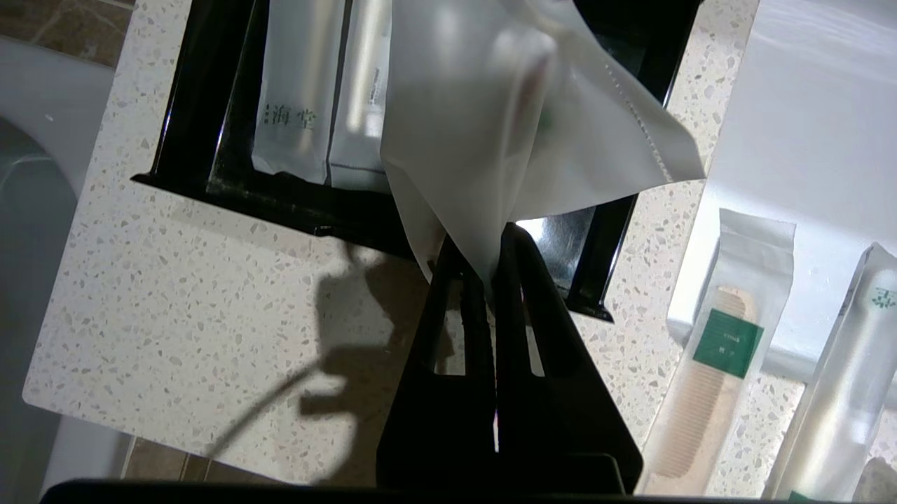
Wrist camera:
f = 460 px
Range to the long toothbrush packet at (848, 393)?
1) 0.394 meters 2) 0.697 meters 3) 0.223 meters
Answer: 3
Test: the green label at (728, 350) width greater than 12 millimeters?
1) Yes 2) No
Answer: 1
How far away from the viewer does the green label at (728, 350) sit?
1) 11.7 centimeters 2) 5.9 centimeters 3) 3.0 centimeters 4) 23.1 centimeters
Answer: 4
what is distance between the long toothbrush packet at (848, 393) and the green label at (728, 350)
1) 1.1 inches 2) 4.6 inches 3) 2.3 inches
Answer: 3
